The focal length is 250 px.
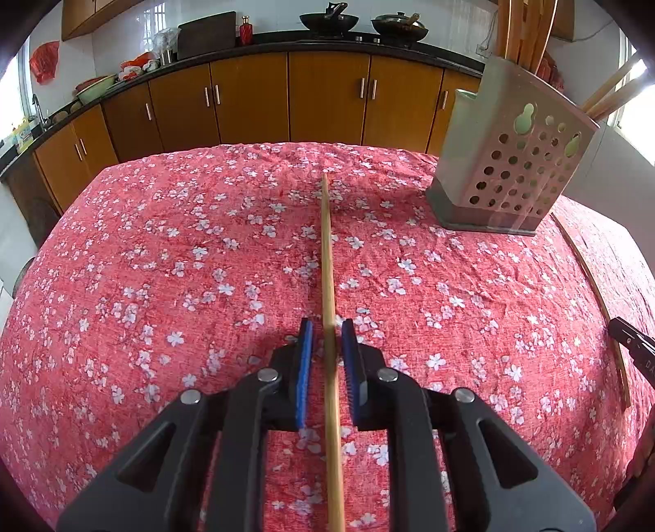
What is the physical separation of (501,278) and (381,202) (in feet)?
0.38

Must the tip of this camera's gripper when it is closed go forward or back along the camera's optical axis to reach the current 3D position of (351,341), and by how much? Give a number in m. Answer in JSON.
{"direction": "back", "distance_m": 0.031}

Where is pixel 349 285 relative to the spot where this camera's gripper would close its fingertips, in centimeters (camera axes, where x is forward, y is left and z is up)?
(1.8, -1.4, 2.4)

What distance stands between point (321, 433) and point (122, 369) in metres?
0.12

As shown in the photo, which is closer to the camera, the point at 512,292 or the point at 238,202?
the point at 512,292

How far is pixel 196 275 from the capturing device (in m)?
0.15

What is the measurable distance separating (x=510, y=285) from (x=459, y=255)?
0.05m

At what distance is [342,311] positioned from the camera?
137 mm

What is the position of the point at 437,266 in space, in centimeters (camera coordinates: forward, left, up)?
(16.0, -7.6, 0.1)

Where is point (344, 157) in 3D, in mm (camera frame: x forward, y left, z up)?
(246, -18, 115)

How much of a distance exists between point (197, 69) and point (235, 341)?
1.31 metres

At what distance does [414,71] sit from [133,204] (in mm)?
1258

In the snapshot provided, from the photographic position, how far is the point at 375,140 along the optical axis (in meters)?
1.19

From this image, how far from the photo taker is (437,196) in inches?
7.64

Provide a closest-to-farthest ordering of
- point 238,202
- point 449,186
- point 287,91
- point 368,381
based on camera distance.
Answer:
point 368,381 → point 449,186 → point 238,202 → point 287,91

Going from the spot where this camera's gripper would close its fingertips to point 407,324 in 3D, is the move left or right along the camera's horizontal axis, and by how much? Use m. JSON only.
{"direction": "right", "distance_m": 0.045}

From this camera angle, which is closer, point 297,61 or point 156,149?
point 297,61

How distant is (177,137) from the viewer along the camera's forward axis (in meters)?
1.06

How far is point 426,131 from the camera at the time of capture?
1.13 m

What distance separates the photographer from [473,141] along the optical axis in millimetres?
133

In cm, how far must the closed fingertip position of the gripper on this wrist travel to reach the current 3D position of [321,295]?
2.3

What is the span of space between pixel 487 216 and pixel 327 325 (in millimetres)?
162

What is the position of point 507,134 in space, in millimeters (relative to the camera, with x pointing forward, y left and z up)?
(116, -119, 87)

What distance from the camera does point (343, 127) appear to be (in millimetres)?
1133

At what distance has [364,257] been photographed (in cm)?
16.2

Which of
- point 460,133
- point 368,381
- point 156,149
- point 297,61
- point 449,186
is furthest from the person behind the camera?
point 156,149

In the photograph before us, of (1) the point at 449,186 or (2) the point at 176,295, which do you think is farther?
(1) the point at 449,186
